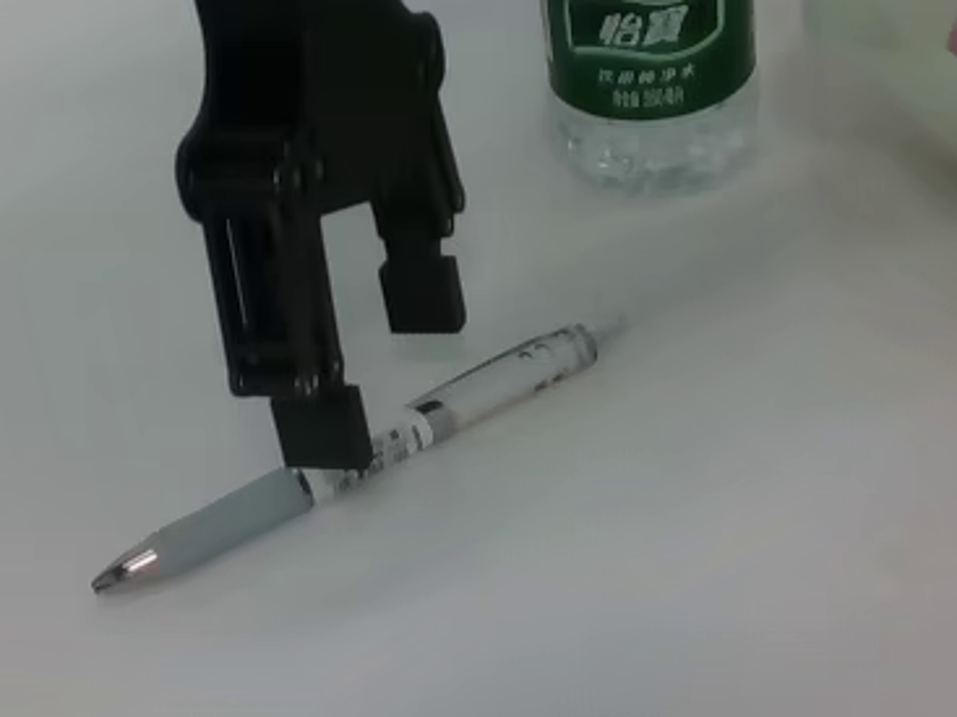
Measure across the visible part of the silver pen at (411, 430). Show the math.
Real span ≈ 15.2 cm
Edge pixels: (98, 591), (620, 323)
Span in the image = sqrt((620 - 98)^2 + (591 - 323)^2) = 587 px
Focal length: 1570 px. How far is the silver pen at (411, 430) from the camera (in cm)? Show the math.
Depth = focal length * real span / span in the image = 1570 * 15.2 / 587 = 40.7 cm
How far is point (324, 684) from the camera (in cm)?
34.5
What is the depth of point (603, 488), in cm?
37.6
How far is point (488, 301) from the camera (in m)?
0.438
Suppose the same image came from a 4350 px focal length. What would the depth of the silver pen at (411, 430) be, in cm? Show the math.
Depth = focal length * real span / span in the image = 4350 * 15.2 / 587 = 112.6 cm
